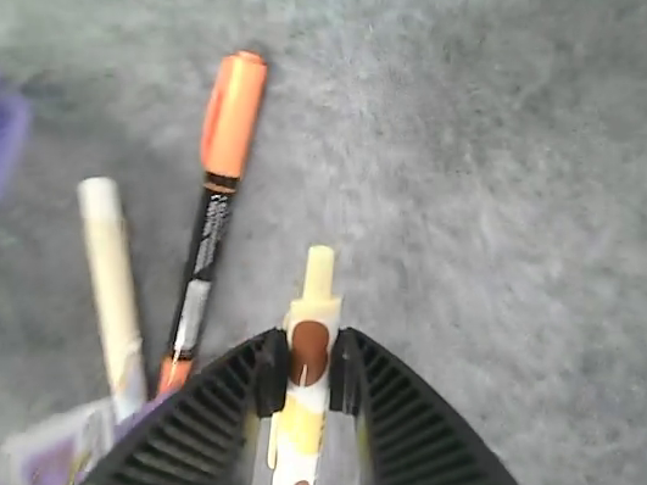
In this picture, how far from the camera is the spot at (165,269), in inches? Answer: 8.7
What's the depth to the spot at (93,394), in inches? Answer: 9.2
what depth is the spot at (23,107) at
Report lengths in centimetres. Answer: 21.5
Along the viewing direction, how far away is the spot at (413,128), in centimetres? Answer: 20.1
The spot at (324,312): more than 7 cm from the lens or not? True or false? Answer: True
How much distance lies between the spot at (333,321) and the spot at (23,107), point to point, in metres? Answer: 0.157
